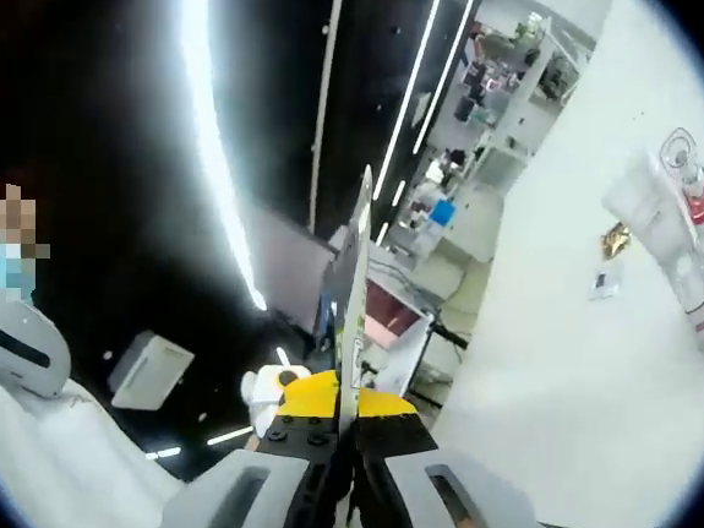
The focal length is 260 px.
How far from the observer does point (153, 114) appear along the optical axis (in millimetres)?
1220

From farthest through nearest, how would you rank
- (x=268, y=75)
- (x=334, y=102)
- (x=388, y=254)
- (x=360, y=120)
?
(x=388, y=254), (x=360, y=120), (x=334, y=102), (x=268, y=75)

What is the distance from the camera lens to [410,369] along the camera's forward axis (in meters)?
0.614

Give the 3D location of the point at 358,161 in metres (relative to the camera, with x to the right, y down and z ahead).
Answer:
(0.111, -1.784, 4.260)

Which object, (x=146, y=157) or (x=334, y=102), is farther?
(x=334, y=102)

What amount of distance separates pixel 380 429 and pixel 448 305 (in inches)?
150.44

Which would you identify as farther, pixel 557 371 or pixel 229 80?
pixel 229 80

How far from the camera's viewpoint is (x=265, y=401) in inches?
8.33

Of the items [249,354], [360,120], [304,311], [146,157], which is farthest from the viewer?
[249,354]

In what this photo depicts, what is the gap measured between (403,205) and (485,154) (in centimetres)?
360.5

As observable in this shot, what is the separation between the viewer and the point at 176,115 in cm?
139.2

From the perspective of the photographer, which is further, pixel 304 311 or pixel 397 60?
pixel 397 60

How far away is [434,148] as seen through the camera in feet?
14.638

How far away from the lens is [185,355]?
2.345 m

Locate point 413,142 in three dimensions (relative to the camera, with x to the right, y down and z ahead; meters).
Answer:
(1.197, -2.375, 4.597)

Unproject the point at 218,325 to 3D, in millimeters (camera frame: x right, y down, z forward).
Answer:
(-1863, 841, 3220)

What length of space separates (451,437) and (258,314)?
3.849 metres

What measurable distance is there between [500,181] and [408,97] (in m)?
3.196

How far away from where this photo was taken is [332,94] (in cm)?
281.1

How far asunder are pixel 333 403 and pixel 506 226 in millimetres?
1007

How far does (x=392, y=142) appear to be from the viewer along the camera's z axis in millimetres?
4574

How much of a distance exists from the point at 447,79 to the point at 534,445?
5.396m

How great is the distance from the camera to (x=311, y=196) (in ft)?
12.242
